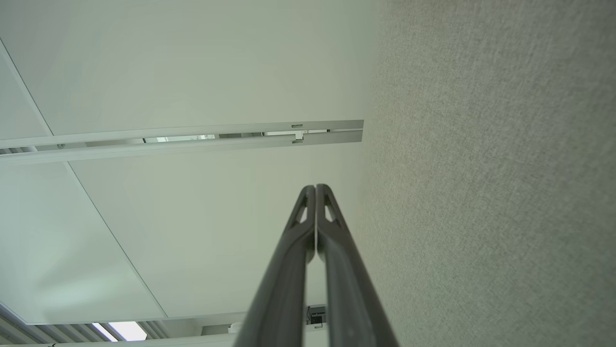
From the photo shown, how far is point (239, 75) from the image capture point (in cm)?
67.2

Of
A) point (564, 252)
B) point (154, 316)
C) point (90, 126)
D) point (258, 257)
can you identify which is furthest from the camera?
point (154, 316)

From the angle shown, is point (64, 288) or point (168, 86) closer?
point (168, 86)

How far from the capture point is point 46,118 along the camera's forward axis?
2.278 feet

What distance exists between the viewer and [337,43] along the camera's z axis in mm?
644

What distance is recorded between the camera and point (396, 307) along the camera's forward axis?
30.5 centimetres

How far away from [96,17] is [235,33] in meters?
0.352

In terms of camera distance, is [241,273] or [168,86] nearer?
[168,86]

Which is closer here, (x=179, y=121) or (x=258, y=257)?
(x=179, y=121)

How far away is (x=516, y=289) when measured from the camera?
0.141m

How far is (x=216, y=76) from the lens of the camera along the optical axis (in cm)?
67.1

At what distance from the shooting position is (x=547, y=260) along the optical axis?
123 millimetres

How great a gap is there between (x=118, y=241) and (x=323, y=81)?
103.4 centimetres

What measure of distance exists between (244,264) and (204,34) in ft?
3.027

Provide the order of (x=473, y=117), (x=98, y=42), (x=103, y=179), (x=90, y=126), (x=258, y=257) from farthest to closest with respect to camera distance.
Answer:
(x=258, y=257), (x=103, y=179), (x=90, y=126), (x=98, y=42), (x=473, y=117)

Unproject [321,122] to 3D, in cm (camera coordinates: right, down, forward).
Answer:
(5.0, -16.1, 76.2)

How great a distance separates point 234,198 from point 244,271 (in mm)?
427

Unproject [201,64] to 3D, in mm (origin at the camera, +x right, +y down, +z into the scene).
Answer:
(-286, -297, 652)

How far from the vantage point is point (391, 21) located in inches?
11.64

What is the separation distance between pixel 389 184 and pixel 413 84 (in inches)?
4.92

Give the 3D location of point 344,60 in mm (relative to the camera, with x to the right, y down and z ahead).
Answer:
(111, -315, 669)

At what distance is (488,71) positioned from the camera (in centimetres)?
15.2

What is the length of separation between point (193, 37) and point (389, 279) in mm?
711
